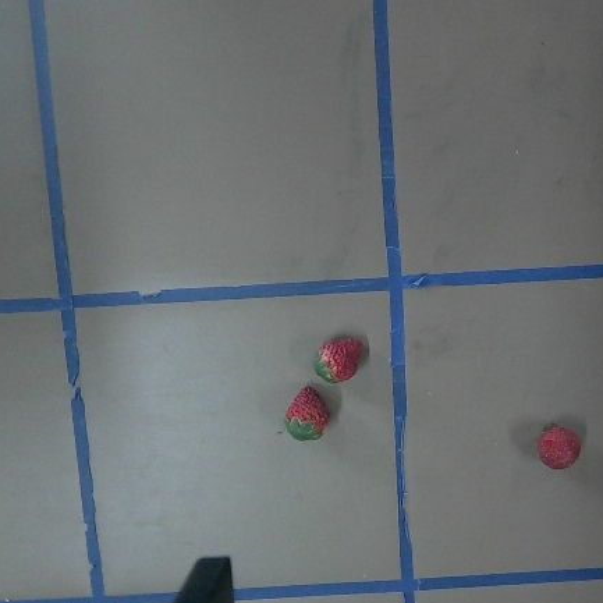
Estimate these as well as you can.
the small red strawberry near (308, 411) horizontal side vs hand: left
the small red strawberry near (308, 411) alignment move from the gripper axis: left: 6 cm, then down: 3 cm
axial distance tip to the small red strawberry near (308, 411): 30 cm
